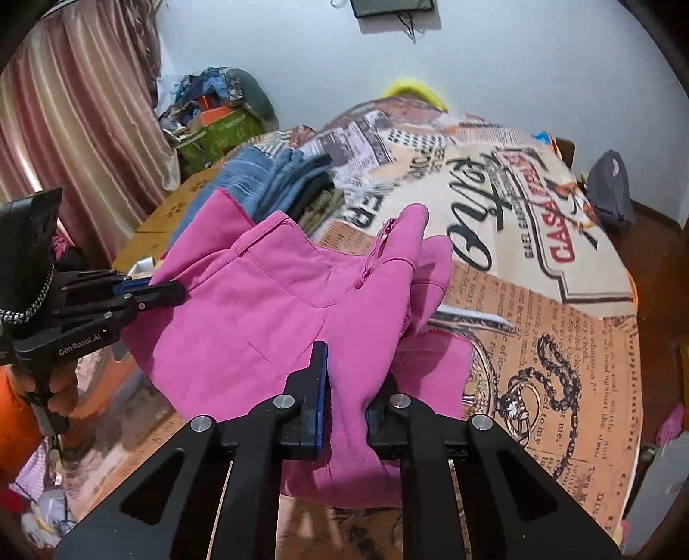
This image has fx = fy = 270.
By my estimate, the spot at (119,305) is 13 cm from the camera.
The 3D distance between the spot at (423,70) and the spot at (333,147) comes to 98 cm.
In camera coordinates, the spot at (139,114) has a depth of 112 cm.
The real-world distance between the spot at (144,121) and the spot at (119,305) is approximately 191 cm.
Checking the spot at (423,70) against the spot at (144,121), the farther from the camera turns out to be the spot at (144,121).
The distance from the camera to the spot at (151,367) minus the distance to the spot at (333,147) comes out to -41 cm.
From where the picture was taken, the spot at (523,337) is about 20 cm away.
